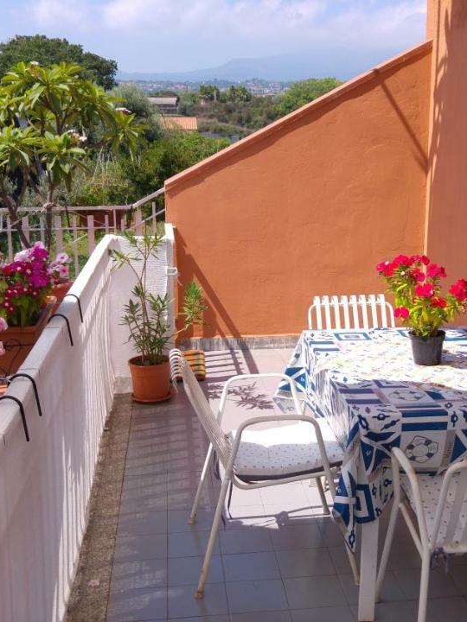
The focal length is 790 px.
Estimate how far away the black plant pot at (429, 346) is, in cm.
355.1
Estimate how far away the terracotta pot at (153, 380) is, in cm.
539.5
